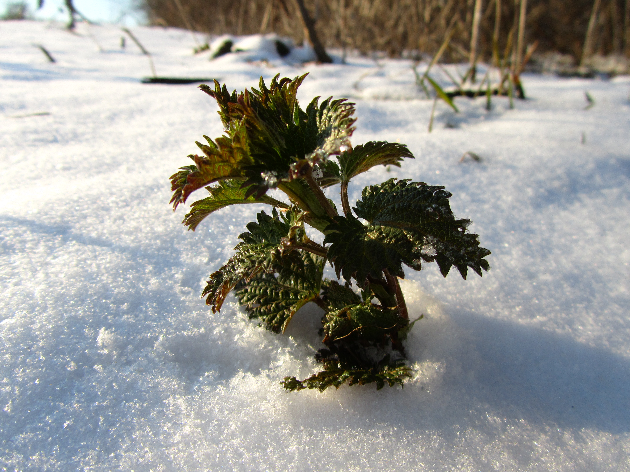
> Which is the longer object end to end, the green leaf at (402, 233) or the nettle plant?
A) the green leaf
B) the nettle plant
B
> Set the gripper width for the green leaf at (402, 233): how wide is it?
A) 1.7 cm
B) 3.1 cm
B
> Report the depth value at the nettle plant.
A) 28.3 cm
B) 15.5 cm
B
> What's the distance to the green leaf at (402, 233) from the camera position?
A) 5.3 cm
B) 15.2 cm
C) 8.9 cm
B
